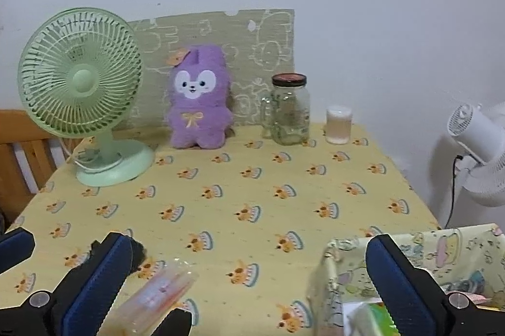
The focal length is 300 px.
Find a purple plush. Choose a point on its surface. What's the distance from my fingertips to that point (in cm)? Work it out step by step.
Where the fingertips would meet: pixel (250, 236), depth ≈ 12.9 cm
Purple plush: pixel (198, 98), depth ≈ 59.1 cm
Forward = object depth - fingertip depth = 59.1 - 12.9 = 46.2 cm
Right of the fingertips ≈ -10.1 cm
Down from the fingertips ≈ -14.8 cm
Distance = √(forward² + right² + down²) = √(46.2² + (-10.1)² + (-14.8)²) = 49.6 cm
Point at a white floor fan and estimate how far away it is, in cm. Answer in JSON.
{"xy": [493, 151], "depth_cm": 54.8}
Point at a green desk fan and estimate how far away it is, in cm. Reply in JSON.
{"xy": [83, 86], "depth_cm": 38.7}
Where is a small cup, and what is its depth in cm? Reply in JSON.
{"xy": [338, 124], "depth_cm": 60.5}
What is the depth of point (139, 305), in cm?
27.6
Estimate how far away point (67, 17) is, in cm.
34.9
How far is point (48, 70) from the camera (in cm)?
36.3
